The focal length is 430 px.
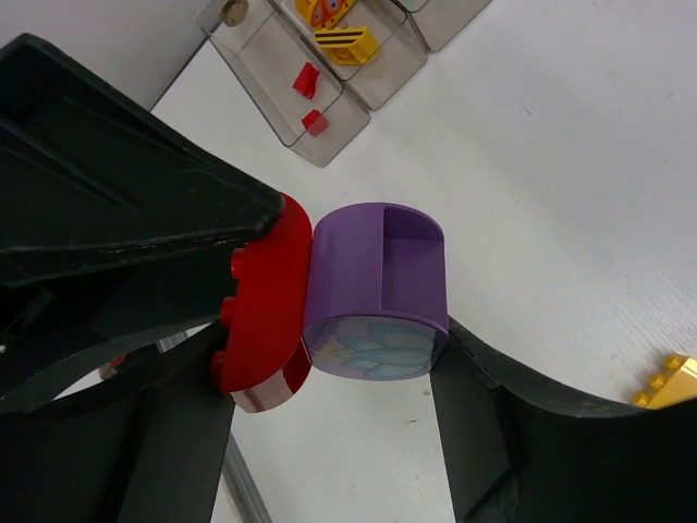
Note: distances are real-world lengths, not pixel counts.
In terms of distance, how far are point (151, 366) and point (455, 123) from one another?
0.355m

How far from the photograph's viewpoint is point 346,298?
0.337ft

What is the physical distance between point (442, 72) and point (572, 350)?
26.8 cm

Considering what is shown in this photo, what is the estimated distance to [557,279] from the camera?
1.073 feet

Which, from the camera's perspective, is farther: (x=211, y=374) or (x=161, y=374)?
(x=211, y=374)

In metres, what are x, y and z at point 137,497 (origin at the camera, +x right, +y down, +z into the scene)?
(-0.037, 0.040, 0.074)

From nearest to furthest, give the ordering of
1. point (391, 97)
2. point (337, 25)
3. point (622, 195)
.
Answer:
1. point (622, 195)
2. point (391, 97)
3. point (337, 25)

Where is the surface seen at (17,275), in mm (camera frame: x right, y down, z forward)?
(-82, 3, 105)

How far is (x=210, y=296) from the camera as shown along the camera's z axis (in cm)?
15.0

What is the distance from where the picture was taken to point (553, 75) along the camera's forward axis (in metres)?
0.350

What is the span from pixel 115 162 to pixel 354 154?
34.0cm

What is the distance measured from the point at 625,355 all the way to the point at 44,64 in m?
0.352

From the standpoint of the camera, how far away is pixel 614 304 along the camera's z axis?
12.07 inches

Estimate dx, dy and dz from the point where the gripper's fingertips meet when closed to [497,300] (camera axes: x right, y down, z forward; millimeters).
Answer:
(123, 9, 197)

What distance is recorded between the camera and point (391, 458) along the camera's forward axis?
1.211ft

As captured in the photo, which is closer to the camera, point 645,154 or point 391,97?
point 645,154

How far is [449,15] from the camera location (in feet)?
1.231

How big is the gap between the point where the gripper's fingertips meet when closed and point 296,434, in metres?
0.309

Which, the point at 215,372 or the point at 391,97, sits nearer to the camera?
the point at 215,372

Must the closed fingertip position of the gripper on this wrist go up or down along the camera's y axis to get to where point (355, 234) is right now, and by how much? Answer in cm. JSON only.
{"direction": "up", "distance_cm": 2.7}

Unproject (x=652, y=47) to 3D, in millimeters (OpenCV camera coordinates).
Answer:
(226, -163, 319)

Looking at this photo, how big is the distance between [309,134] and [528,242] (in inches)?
8.49

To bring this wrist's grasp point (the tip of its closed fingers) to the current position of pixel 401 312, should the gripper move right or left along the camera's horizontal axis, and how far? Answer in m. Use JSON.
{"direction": "right", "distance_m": 0.017}

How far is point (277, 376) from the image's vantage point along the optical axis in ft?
0.361

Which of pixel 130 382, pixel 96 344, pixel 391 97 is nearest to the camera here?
pixel 130 382

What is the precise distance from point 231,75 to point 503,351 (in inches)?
18.01

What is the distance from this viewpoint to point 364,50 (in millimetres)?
424
